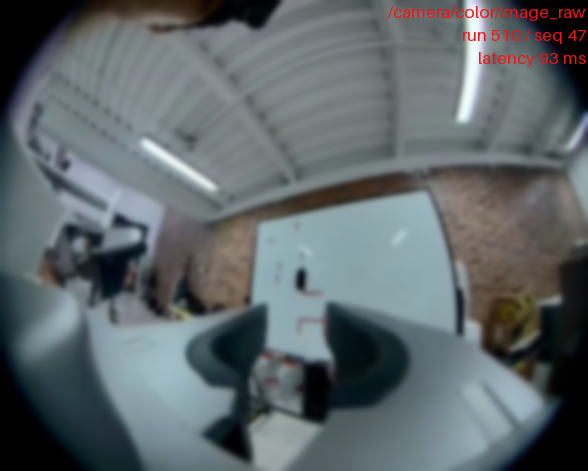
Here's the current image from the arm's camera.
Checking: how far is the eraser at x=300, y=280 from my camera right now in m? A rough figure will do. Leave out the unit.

0.8

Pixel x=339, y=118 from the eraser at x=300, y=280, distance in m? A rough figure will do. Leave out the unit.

1.7

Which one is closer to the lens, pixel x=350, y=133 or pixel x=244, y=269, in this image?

pixel x=350, y=133

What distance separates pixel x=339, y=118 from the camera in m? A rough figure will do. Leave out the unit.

1.3

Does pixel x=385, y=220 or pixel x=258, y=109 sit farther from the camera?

pixel x=258, y=109

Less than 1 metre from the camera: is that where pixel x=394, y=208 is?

yes

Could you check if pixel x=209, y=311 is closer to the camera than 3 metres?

yes

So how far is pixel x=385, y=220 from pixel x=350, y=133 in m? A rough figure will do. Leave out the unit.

1.4

